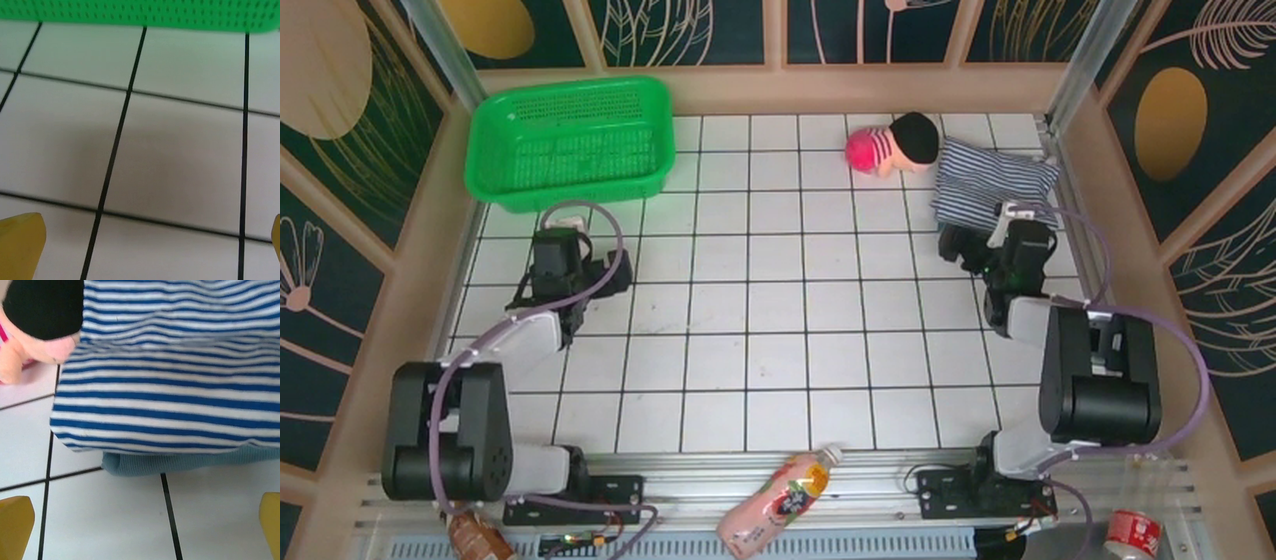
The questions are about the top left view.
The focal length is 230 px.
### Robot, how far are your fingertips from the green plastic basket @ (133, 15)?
18.5 centimeters.

